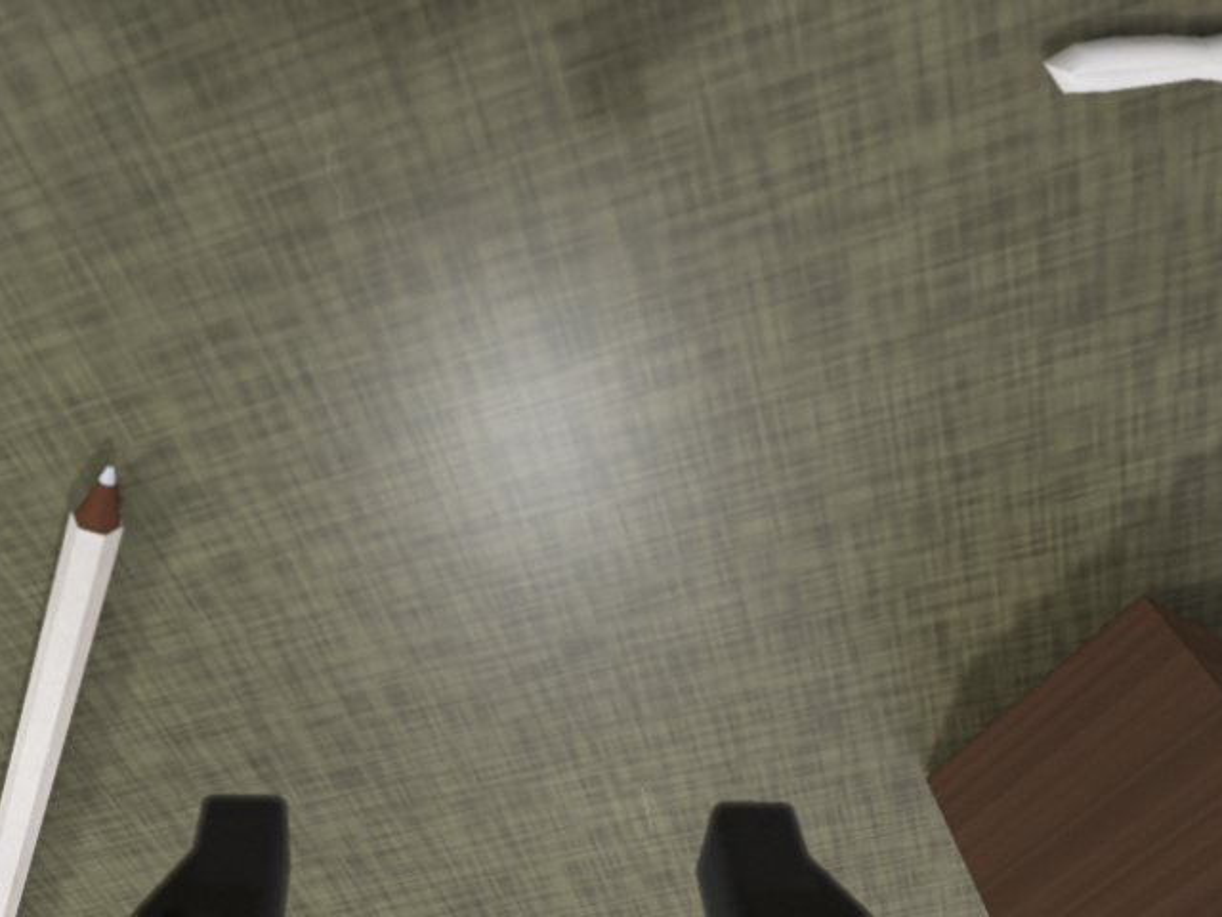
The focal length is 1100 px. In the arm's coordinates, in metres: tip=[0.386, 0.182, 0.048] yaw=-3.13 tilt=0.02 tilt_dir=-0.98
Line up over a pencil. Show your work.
Pencil: at (52, 694)
Where the gripper would land: (477, 418)
Gap right in the picture ≈ -0.076 m
Gap up in the picture ≈ -0.058 m
Picture right, in the arm's axes = (cos(yaw), sin(yaw)) = (cos(-3.13), sin(-3.13)) = (-1.000, -0.012)
Picture up, in the arm's axes = (-sin(yaw), cos(yaw)) = (0.012, -1.000)
Move = gap right × picture right + gap up × picture up = -0.076 × (-1.000, -0.012) + (-0.058) × (0.012, -1.000) = (0.075, 0.059) m
Goal = tip + move = (0.386, 0.182) + (0.075, 0.059) = (0.461, 0.241) m
Length of the move = √(0.075² + 0.059²) = 0.095 m
Lined up to begin with (within 0.02 m)? 0.095 ≥ 0.02, so no
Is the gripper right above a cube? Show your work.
Cube: at (1121, 780)
Where the gripper would land: (477, 418)
Gap right in the picture ≈ 0.113 m
Gap up in the picture ≈ -0.052 m
Picture right, in the arm's axes = (cos(yaw), sin(yaw)) = (cos(-3.13), sin(-3.13)) = (-1.000, -0.012)
Picture up, in the arm's axes = (-sin(yaw), cos(yaw)) = (0.012, -1.000)
Move = gap right × picture right + gap up × picture up = 0.113 × (-1.000, -0.012) + (-0.052) × (0.012, -1.000) = (-0.114, 0.051) m
Goal = tip + move = (0.386, 0.182) + (-0.114, 0.051) = (0.272, 0.233) m
Length of the move = √((-0.114)² + 0.051²) = 0.125 m
Lined up (within 0.02 m)? 0.125 ≥ 0.02, so no
